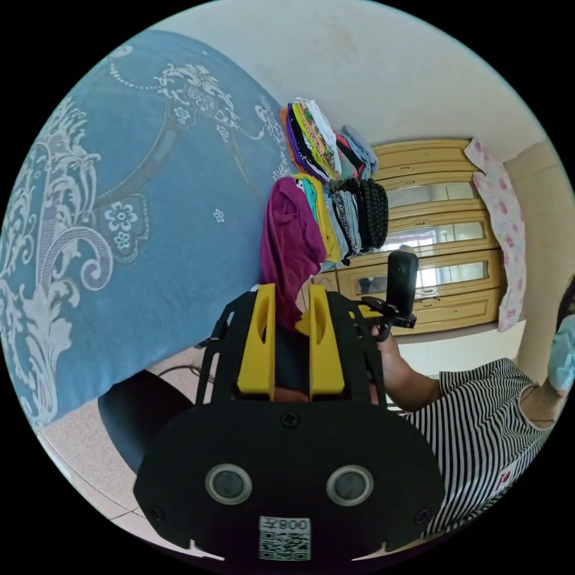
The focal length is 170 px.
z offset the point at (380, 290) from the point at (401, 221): 0.47 metres
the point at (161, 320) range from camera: 0.27 metres
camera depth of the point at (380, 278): 2.59 metres
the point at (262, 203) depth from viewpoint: 0.63 metres
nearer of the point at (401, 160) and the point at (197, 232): the point at (197, 232)
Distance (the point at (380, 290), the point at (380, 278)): 0.19 metres
